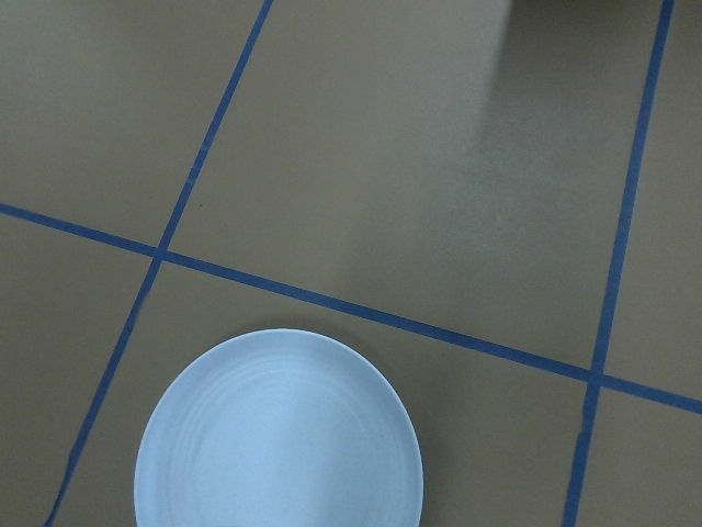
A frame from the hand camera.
Prompt: Say the depth of the surface at <644, 30>.
Options: 0.320 metres | 0.495 metres
Response: 0.495 metres

Prompt: I'd like the distance from the camera to the surface at <520, 220>.
Options: 0.865 metres | 0.242 metres | 1.634 metres | 0.458 metres
Response: 0.458 metres

Prompt: Please compute the straight-line distance between the surface at <214, 164> and the surface at <593, 53>.
Options: 0.589 metres | 0.890 metres | 0.258 metres | 0.390 metres
Response: 0.390 metres

Prompt: How far do you reckon the surface at <520, 220> is from the surface at <117, 436>?
Options: 0.407 metres | 0.224 metres | 0.123 metres
Response: 0.407 metres

Prompt: Give the 3D distance separating the surface at <244, 346> and the surface at <644, 30>.
Options: 1.004 metres | 0.488 metres
Response: 0.488 metres

